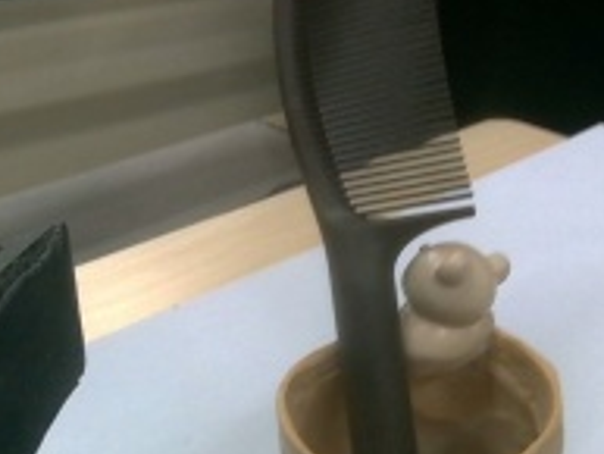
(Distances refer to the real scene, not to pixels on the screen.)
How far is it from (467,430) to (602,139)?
38.1 centimetres

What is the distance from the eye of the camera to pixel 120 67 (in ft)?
4.648

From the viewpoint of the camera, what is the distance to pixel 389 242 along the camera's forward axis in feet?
0.610

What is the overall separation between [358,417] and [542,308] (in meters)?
0.184

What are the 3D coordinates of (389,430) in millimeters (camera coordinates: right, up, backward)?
(23, -53, -178)

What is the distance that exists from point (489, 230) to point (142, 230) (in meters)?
1.381

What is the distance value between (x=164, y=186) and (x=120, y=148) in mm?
361

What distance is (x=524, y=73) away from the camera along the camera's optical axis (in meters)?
0.957

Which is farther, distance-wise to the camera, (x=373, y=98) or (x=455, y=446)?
(x=455, y=446)

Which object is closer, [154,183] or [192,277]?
[192,277]

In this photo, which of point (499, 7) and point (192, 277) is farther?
point (499, 7)

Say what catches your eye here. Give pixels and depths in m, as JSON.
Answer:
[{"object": "dark comb", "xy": [367, 123], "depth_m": 0.192}]

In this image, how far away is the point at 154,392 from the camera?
286 mm

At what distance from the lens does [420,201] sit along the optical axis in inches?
7.39

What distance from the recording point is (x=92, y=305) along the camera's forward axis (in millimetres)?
376

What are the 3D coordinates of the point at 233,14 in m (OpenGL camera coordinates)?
(-0.155, 0.483, -1.525)

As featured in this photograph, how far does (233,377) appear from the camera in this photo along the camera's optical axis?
29.3cm

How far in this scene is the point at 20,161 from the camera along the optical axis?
1.372 metres
